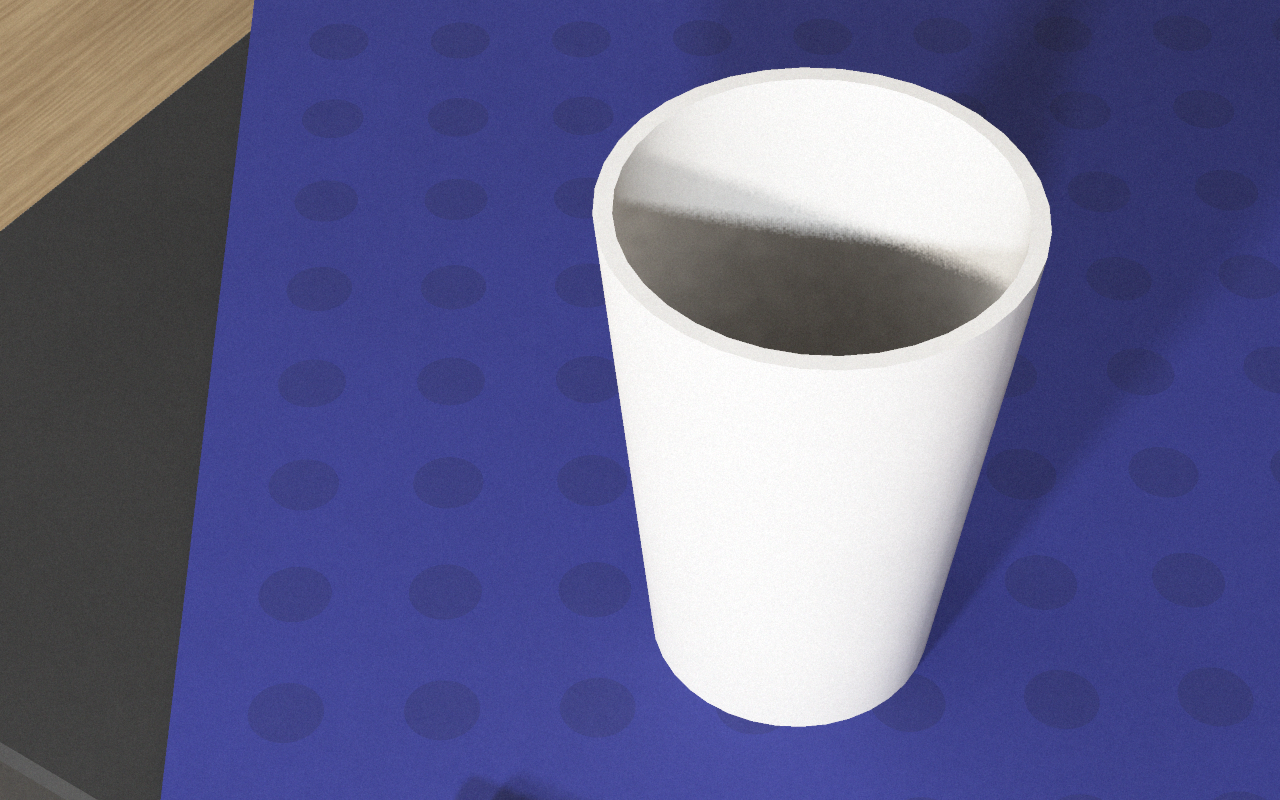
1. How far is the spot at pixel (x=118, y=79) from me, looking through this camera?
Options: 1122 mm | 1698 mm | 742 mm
1698 mm
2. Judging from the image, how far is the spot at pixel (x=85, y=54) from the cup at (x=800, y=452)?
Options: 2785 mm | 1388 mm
1388 mm
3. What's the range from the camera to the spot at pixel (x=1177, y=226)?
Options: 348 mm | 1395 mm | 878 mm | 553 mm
553 mm
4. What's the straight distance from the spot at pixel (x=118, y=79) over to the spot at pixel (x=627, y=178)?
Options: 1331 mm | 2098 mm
1331 mm
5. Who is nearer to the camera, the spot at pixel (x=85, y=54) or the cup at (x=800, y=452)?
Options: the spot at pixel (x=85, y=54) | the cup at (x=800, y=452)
the cup at (x=800, y=452)
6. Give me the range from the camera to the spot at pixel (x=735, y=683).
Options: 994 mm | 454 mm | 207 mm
454 mm
